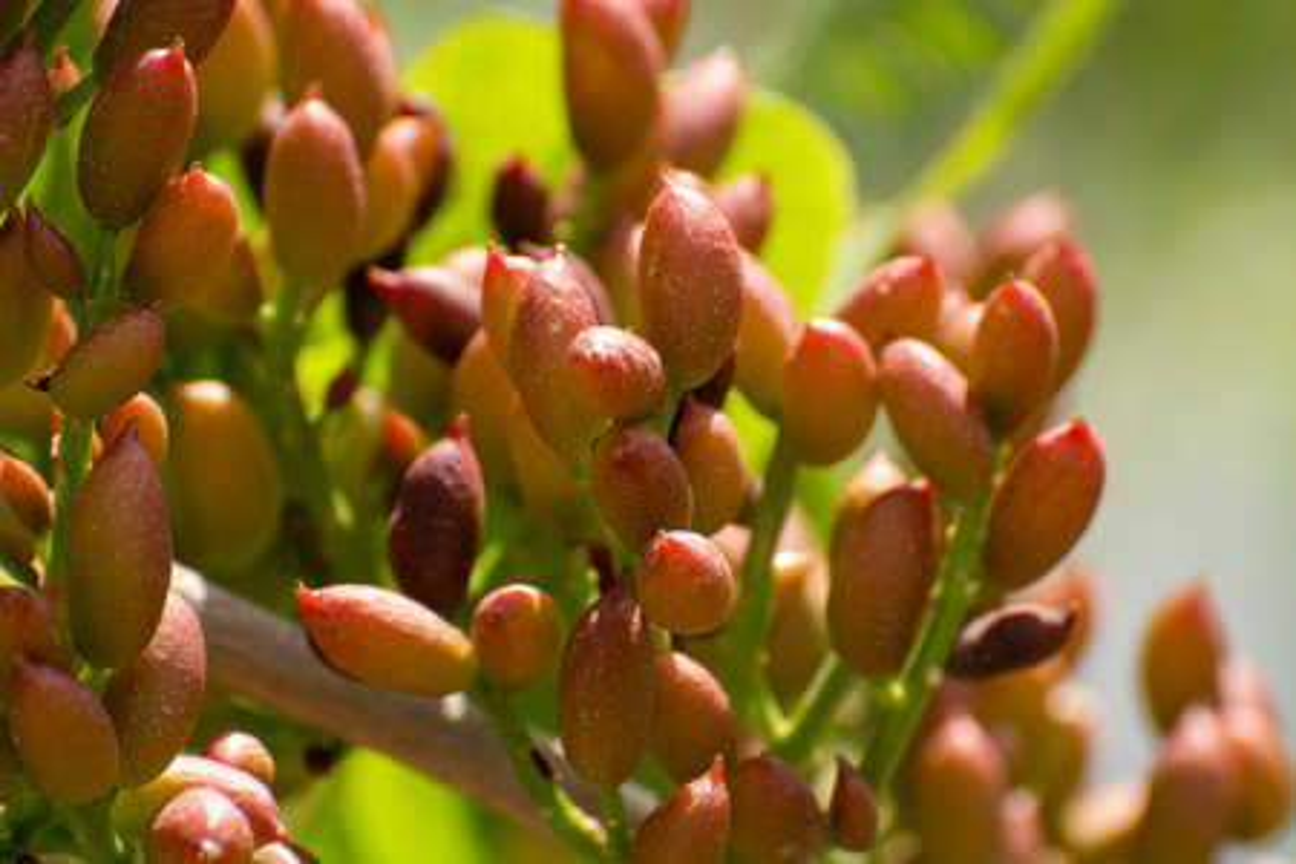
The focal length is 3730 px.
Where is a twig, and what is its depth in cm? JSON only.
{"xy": [358, 707], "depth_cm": 31.7}
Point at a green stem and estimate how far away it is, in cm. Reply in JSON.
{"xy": [928, 649], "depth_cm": 32.1}
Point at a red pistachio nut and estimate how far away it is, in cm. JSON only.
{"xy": [116, 557], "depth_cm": 27.4}
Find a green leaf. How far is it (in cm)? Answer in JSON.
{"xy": [528, 119], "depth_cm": 40.8}
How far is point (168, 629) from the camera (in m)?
0.279
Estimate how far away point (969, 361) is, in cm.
32.4
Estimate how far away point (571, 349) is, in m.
0.287
